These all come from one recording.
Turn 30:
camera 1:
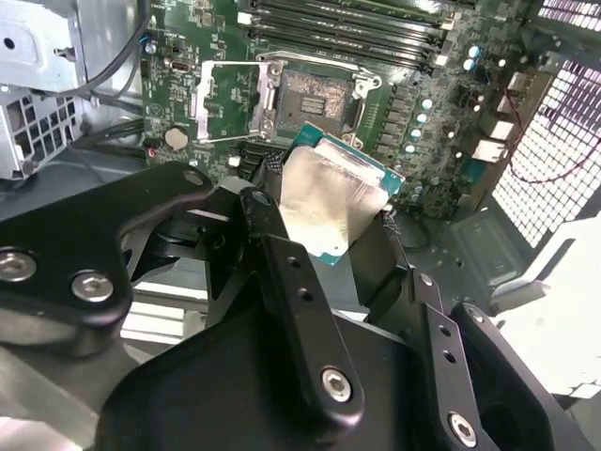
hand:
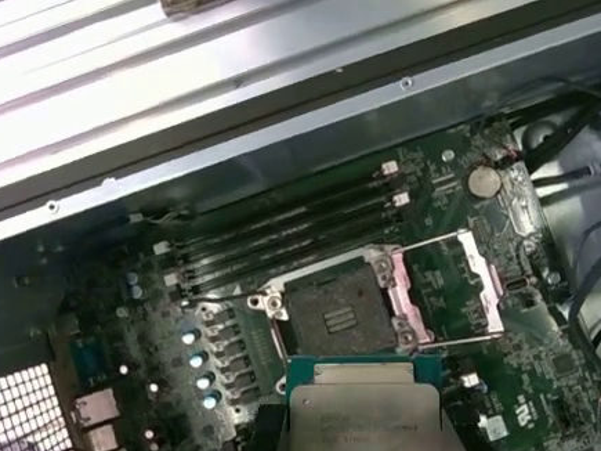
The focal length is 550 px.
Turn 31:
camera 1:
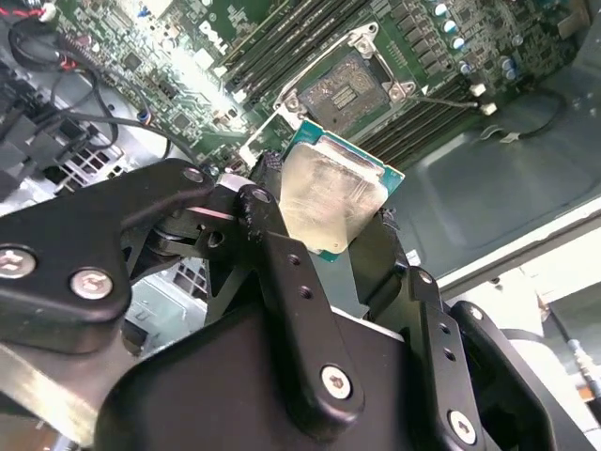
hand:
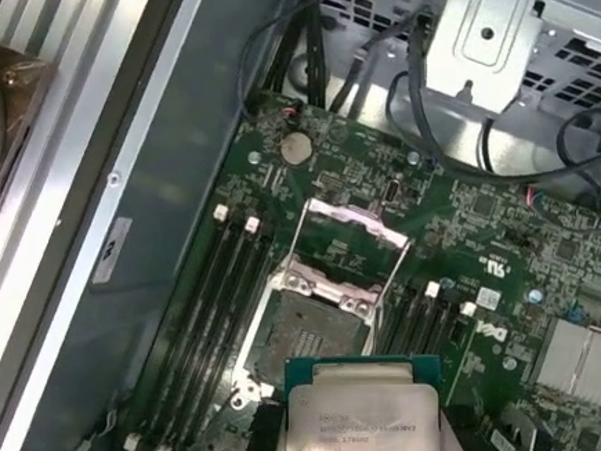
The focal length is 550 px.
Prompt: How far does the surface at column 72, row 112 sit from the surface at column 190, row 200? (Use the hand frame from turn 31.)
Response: 13.1 cm.

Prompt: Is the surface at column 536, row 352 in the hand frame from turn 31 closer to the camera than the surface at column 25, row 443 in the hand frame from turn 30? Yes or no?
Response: No.

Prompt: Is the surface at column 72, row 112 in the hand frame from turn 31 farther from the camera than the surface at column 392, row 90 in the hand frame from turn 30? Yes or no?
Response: Yes.

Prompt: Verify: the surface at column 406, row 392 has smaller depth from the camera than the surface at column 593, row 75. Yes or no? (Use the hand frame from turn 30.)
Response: Yes.

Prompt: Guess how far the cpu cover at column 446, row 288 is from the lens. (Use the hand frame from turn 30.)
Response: 33.8 cm.

